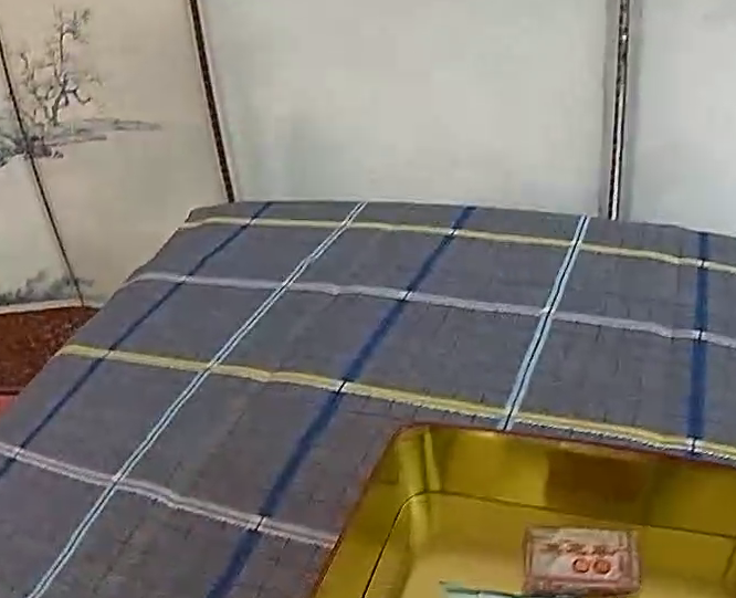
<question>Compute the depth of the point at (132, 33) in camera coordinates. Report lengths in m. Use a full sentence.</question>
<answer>Along the camera's viewing axis, the point at (132, 33) is 0.871 metres out.</answer>
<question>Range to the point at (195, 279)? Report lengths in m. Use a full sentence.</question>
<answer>The z-distance from the camera to the point at (195, 279) is 0.588 metres.</answer>
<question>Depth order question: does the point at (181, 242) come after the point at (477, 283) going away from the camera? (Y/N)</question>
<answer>Y.</answer>
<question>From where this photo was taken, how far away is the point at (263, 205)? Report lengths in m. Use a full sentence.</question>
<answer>The camera is separated from the point at (263, 205) by 0.710 metres.</answer>
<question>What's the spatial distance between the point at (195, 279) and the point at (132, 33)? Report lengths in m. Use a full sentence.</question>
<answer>From the point at (195, 279) to the point at (132, 33) it is 0.496 metres.</answer>
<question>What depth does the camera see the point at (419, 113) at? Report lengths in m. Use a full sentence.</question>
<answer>The point at (419, 113) is at a depth of 0.767 metres.</answer>
